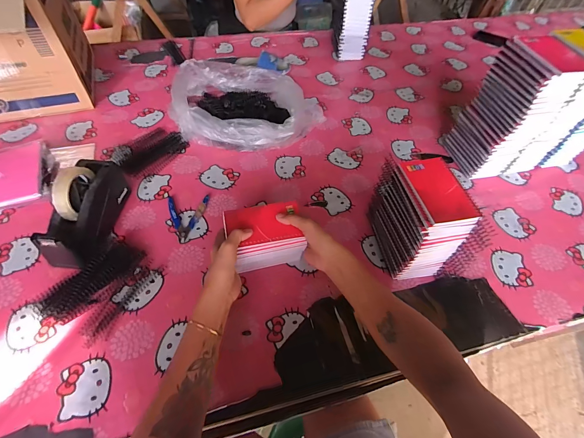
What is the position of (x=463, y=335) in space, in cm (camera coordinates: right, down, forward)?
(30.4, 20.7, 54.3)

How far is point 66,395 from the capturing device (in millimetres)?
463

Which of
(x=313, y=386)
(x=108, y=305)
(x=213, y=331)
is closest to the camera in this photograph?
(x=213, y=331)

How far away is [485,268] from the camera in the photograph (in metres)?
0.632

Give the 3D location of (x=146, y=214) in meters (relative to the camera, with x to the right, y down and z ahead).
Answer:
(-0.317, -0.011, 0.668)

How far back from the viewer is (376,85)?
102.7 cm

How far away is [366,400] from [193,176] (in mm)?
643

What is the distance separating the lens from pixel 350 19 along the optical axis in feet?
3.338

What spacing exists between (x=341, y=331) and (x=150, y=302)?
13.69 inches

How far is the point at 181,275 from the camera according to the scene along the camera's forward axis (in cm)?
58.6

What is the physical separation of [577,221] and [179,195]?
934mm

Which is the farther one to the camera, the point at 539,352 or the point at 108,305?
the point at 539,352

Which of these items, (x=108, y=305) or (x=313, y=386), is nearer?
(x=313, y=386)

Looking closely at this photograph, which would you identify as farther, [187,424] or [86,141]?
[86,141]

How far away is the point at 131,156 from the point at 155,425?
624 millimetres

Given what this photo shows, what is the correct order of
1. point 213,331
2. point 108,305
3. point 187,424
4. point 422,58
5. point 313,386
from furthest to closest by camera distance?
point 422,58
point 108,305
point 313,386
point 213,331
point 187,424

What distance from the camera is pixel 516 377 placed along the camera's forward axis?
1.414 m

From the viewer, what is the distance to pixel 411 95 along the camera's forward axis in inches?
39.06

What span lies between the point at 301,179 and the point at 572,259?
2.023 ft

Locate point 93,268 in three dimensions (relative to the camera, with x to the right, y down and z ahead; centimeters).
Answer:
(-36.9, 9.1, 56.9)

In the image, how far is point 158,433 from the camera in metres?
0.350

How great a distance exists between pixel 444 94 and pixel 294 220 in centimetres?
82.4

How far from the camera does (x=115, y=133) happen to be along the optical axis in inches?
32.56
